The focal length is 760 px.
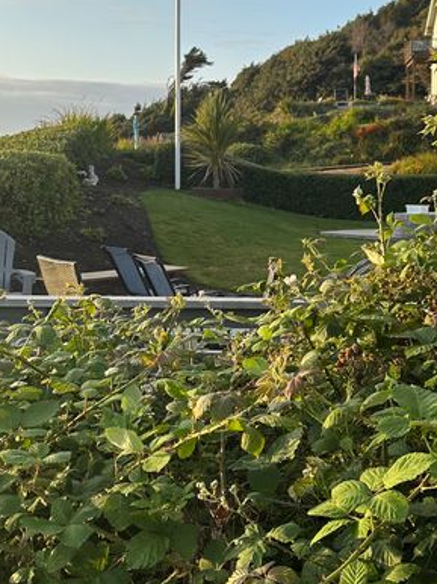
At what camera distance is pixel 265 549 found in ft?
4.41

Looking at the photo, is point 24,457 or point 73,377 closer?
point 24,457

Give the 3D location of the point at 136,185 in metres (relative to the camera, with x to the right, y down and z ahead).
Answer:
(-2.15, -2.86, 20.18)

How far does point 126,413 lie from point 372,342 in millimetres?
587

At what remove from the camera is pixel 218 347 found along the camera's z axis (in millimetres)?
2923

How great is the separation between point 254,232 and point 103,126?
445 centimetres

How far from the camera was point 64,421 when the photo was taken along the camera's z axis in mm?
1850

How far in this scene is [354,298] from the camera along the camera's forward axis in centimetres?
191

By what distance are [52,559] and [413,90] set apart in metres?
47.5

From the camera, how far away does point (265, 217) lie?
20.6m

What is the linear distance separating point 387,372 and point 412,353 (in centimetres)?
8

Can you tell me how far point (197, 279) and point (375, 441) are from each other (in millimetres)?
10590

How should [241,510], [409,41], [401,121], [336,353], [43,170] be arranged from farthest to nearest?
[409,41], [401,121], [43,170], [336,353], [241,510]

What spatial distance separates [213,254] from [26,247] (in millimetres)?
4630

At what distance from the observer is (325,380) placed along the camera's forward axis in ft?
5.76

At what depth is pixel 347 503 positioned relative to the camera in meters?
1.19

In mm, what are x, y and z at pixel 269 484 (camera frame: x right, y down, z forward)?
(106, 382, 1576)

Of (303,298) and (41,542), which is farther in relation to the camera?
(303,298)

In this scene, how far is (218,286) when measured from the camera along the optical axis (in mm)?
11555

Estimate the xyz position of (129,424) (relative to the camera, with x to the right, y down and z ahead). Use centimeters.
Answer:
(-19, 28, 167)

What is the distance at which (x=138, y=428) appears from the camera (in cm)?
180

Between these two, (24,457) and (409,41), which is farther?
(409,41)

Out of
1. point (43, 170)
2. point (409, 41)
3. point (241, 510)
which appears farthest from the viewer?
point (409, 41)
